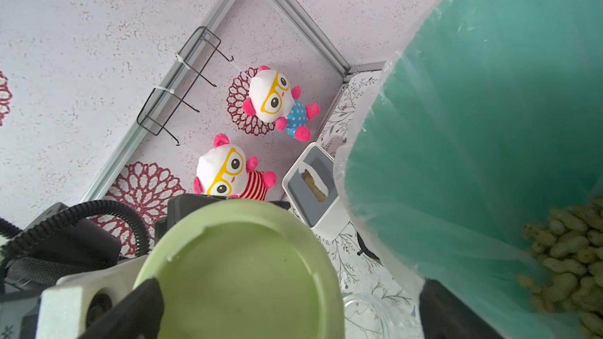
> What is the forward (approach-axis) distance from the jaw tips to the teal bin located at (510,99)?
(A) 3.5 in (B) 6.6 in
(B) 6.6 in
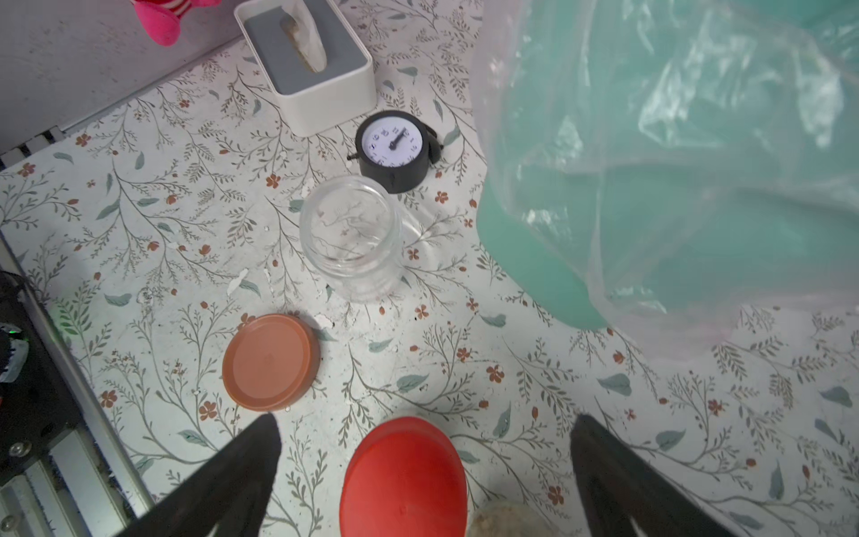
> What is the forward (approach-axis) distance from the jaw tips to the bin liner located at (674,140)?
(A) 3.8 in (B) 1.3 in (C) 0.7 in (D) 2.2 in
(D) 2.2 in
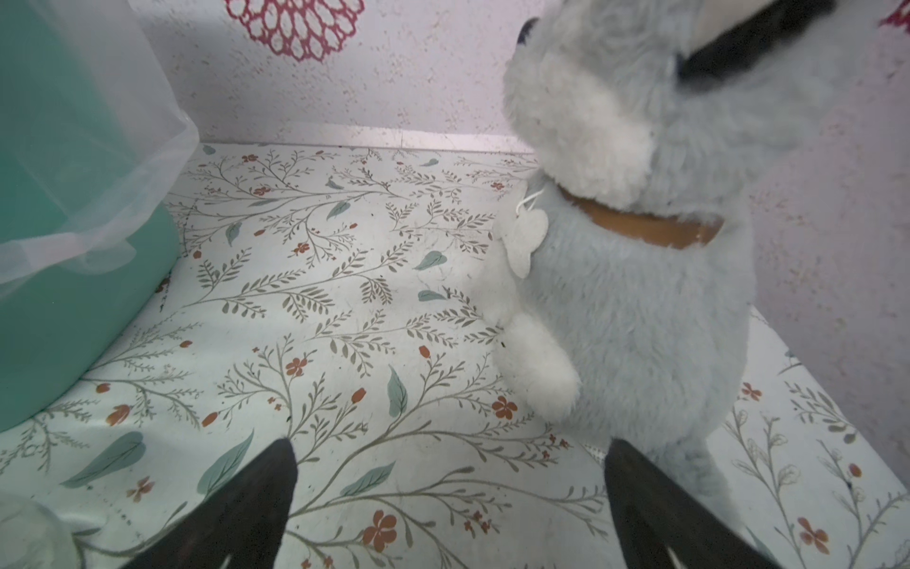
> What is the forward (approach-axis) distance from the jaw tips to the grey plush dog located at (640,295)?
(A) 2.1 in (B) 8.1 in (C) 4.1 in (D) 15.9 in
(A) 2.1 in
